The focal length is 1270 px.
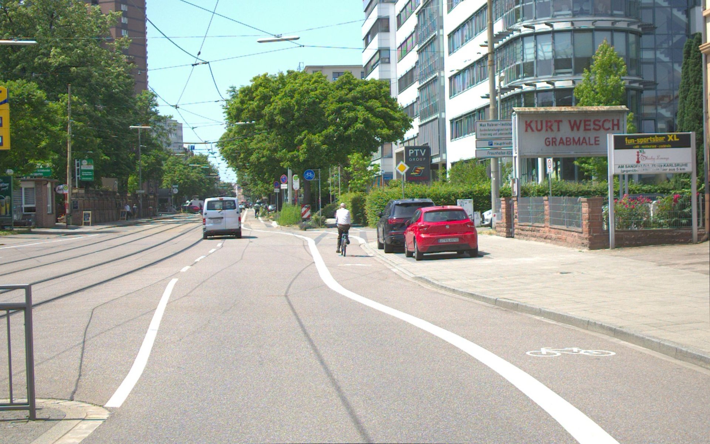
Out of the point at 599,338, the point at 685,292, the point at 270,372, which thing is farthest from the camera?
the point at 685,292

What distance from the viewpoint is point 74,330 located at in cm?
1507

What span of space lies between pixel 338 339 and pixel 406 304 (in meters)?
4.92

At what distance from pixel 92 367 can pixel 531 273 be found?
1321cm

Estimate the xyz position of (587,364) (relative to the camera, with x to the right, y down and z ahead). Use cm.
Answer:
(215, 134, 1159)

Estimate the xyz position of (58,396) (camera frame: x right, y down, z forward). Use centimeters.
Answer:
(-223, 135, 962)

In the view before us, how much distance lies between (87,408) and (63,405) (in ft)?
1.12

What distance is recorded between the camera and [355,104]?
234 feet

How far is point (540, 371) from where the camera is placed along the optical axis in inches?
438

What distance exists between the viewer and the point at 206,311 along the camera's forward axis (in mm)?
17528

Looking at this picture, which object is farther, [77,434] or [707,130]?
[707,130]

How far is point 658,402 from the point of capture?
9556mm

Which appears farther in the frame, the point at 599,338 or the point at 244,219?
the point at 244,219

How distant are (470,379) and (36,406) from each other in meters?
3.73

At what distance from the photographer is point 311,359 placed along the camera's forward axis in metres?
12.0

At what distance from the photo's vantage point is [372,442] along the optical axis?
25.9 ft

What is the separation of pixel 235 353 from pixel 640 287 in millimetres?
8708

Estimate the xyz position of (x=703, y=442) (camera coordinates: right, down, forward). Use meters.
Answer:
(2.18, 1.39, 7.88)

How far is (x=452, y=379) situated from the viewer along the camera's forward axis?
10.7 metres

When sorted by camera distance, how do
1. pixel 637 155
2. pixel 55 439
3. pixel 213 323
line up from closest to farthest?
pixel 55 439 < pixel 213 323 < pixel 637 155

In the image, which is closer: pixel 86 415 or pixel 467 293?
pixel 86 415

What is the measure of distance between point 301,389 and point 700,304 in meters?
7.95

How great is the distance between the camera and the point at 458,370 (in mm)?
11396
